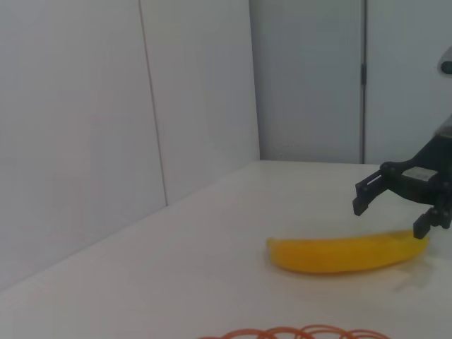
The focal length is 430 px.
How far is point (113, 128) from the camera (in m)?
0.648
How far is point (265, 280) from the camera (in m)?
0.482
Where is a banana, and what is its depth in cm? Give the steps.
Pixel: (360, 253)
Endpoints: (270, 257), (425, 248)
Apparent size = sqrt((425 - 270)^2 + (257 - 248)^2) = 155 px
Physical size ≈ 18.1 cm
Depth = focal length * physical size / apparent size = 430 * 18.1 / 155 = 50.2 cm
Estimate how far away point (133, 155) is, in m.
0.690
